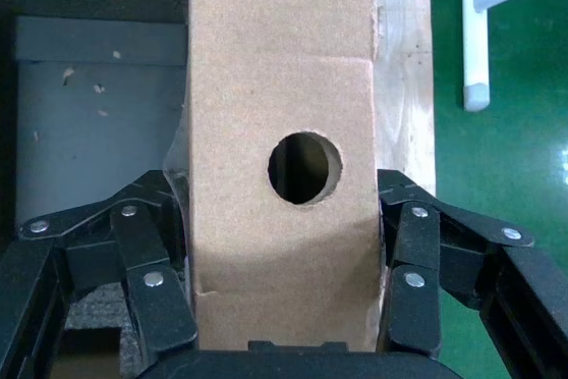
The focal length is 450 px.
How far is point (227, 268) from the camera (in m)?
0.113
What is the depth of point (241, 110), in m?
0.115
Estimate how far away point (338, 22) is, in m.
0.121
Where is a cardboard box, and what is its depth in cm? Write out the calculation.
Location: (284, 267)
Opposite edges: (190, 121), (373, 119)
Size in pixels = √((373 − 190)² + (121 − 119)²) = 183 px
Actual size ≈ 5.0 cm
Depth = focal length × actual size ÷ size in pixels = 450 × 5.0 ÷ 183 = 12.3 cm
